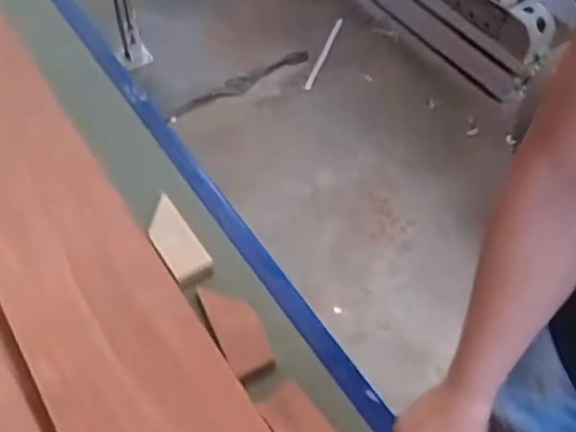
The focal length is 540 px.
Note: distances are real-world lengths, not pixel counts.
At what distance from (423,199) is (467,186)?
0.483 feet

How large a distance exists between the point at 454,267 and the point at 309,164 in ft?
1.949

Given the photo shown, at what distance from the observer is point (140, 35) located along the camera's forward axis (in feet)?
6.041

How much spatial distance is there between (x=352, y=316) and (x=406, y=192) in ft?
1.483

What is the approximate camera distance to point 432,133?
180.5 cm

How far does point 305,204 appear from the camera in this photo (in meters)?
1.573

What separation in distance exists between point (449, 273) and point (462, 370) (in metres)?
1.015

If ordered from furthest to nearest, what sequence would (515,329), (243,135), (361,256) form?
(243,135) → (361,256) → (515,329)

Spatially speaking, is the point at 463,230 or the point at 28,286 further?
the point at 463,230

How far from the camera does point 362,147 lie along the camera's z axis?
71.68 inches

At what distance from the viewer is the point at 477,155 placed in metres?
1.778

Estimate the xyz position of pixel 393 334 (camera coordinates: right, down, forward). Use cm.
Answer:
(27.1, 30.3, 139.0)

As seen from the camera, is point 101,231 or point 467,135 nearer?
point 101,231

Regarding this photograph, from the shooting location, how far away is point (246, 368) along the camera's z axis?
2.137 feet

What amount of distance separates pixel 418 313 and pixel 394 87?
2.561 ft

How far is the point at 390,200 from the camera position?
1595 mm

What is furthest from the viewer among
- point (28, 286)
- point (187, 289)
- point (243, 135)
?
point (243, 135)

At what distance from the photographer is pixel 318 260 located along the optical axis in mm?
1443

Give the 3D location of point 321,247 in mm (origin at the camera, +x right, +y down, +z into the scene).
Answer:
(91, 85, 1478)

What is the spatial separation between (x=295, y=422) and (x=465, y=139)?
1.429m

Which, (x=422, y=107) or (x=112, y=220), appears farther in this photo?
(x=422, y=107)

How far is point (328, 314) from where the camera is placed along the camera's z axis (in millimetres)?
1366

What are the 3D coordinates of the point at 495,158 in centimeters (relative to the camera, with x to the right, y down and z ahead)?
(64.5, -17.7, 168.5)
